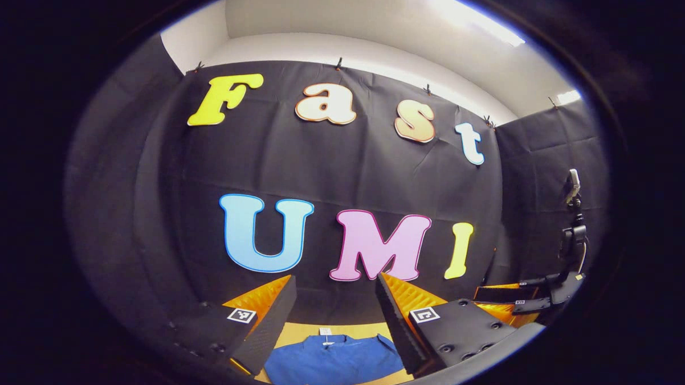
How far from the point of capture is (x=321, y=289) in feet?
2.04

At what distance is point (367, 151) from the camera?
26.16 inches

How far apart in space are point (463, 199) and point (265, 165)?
0.86m

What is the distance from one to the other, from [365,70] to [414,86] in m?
0.28

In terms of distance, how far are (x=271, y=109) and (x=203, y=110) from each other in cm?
34.5

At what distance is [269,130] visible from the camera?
629mm

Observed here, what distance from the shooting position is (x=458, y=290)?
0.68 meters

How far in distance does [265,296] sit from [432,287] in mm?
839

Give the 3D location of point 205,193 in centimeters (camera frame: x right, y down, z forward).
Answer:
(-52.9, -0.1, 56.1)

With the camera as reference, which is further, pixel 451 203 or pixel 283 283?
pixel 451 203

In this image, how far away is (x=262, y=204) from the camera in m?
0.61

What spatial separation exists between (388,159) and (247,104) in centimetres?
65.0

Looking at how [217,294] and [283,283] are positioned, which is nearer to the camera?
[283,283]

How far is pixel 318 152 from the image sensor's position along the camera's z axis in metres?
0.66

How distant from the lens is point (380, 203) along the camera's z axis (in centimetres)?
66.2

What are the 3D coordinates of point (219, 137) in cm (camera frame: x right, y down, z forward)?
(-49.5, -26.1, 58.5)

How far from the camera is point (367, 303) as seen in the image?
653mm

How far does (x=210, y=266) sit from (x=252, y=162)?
51.9 cm

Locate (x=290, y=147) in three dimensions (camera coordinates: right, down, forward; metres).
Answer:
(-0.191, -0.192, 0.644)

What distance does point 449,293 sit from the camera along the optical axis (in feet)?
2.20
